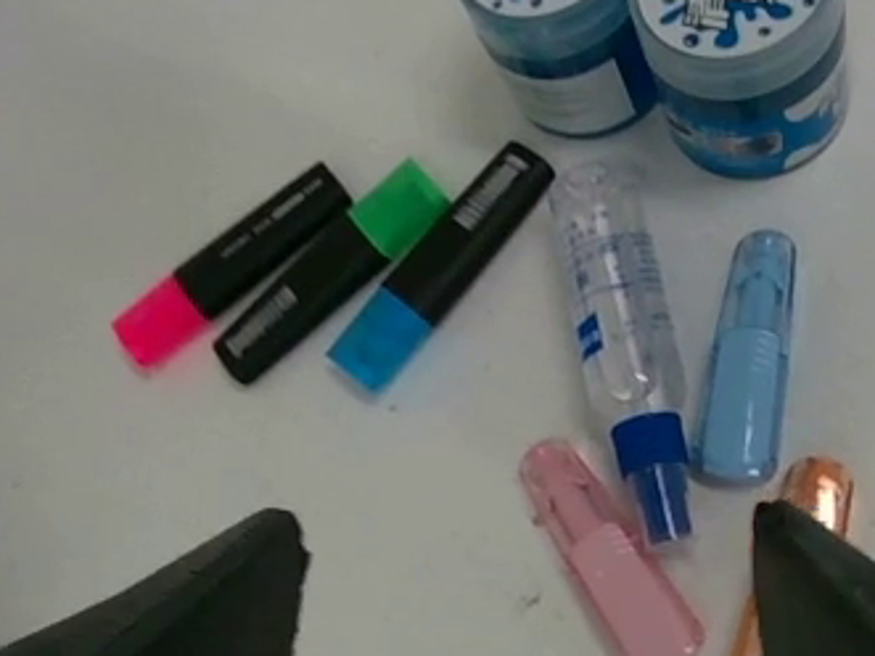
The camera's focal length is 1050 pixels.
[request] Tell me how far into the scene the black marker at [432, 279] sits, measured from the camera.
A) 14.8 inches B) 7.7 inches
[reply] A
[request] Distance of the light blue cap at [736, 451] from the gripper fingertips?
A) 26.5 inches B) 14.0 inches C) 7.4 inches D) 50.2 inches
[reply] C
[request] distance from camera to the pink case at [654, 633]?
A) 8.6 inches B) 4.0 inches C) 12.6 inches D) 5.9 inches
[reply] C
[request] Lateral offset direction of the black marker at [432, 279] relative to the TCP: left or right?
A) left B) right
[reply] A
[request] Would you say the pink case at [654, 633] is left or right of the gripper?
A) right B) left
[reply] A
